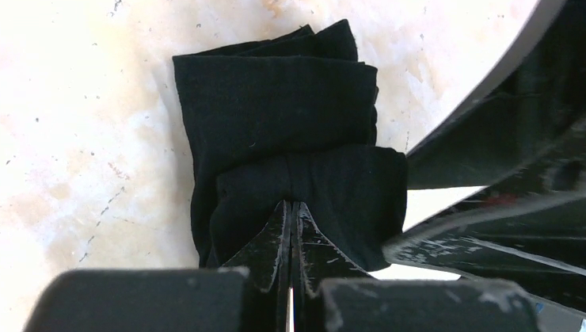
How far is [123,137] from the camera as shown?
0.142 metres

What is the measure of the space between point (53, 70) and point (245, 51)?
78mm

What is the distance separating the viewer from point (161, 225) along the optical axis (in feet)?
0.486

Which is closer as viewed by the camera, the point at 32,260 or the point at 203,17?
the point at 32,260

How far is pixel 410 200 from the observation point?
0.214 metres

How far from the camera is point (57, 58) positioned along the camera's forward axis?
13.2cm

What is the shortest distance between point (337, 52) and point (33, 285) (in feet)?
0.534

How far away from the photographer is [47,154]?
130mm

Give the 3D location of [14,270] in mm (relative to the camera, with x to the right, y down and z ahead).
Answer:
(-103, 39, 125)

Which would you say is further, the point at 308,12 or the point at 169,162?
the point at 308,12

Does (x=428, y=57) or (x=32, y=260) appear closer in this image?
(x=32, y=260)

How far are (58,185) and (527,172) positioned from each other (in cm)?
16.3

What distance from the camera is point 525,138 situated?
0.457 ft

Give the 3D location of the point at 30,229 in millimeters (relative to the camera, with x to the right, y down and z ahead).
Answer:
(-99, 24, 127)

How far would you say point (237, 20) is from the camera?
0.165m

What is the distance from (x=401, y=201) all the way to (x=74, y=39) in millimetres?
154

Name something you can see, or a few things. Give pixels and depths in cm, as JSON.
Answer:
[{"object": "black underwear", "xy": [275, 112], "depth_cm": 14.8}]

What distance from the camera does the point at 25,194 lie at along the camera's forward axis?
4.98 inches
